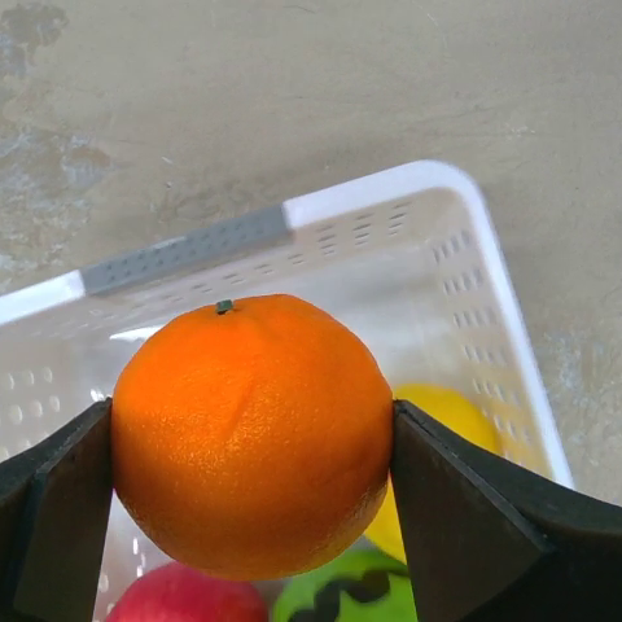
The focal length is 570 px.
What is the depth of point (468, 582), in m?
0.092
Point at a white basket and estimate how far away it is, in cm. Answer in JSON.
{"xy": [417, 307], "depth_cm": 27.0}
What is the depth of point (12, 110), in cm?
30.3
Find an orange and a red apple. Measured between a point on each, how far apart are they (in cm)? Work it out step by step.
Orange: at (253, 407), depth ≈ 11.6 cm
Red apple: at (176, 595), depth ≈ 22.6 cm
Gap in the image plane ≈ 9.9 cm
Depth gap = 22.6 − 11.6 = 11.0 cm
Straight-line distance = √(gap in the image plane² + depth gap²) = √(9.9² + 11.0²) = 14.8 cm
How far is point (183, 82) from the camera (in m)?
0.290
